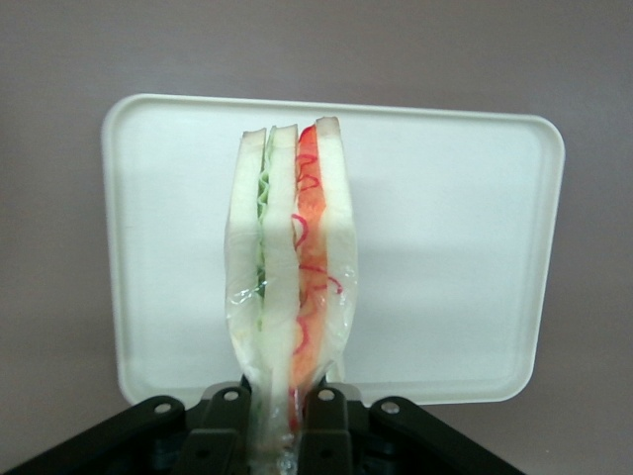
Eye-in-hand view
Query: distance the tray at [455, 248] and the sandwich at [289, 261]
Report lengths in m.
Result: The sandwich at [289, 261] lies at a distance from the tray at [455, 248] of about 0.249 m.
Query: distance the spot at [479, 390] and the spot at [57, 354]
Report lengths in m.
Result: The spot at [57, 354] lies at a distance from the spot at [479, 390] of about 0.386 m.
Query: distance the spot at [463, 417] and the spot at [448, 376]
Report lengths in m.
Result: The spot at [448, 376] lies at a distance from the spot at [463, 417] of about 0.050 m.
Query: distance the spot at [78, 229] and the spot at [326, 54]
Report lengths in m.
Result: The spot at [326, 54] lies at a distance from the spot at [78, 229] of about 0.245 m.
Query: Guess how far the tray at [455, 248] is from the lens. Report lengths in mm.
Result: From the viewpoint of this photo, the tray at [455, 248] is 345 mm away.
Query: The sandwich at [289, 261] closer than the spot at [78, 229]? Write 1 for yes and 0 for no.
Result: 1
